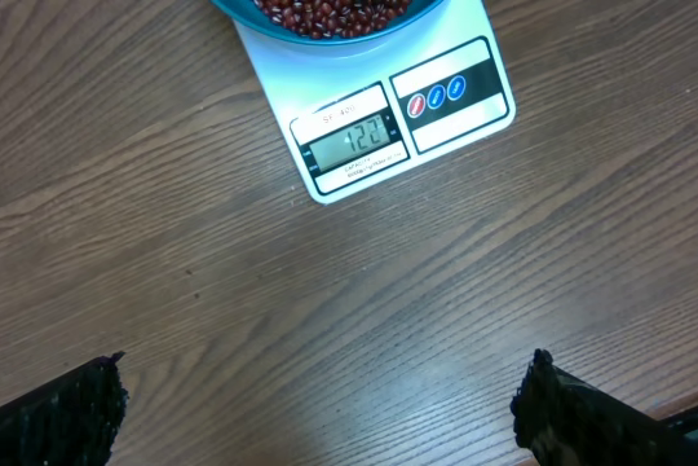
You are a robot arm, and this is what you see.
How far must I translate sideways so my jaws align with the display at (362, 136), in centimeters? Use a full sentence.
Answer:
The arm's lateral step to align the jaws with the display at (362, 136) is 2.4 cm to the right.
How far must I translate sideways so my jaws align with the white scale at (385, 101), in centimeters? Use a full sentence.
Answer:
The arm's lateral step to align the jaws with the white scale at (385, 101) is 3.9 cm to the right.
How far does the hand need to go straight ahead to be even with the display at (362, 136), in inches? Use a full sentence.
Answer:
The along-axis distance from the fingertips to the display at (362, 136) works out to 8.6 in.
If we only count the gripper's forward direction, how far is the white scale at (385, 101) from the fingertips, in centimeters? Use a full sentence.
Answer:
Looking down the gripper's axis, the fingertips are behind the white scale at (385, 101) by 22.2 cm.
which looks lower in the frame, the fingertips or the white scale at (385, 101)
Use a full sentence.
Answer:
In the frame, the fingertips appear lower than the white scale at (385, 101).
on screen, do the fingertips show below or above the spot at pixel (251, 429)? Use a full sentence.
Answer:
The fingertips appear above the spot at pixel (251, 429) in the camera image.
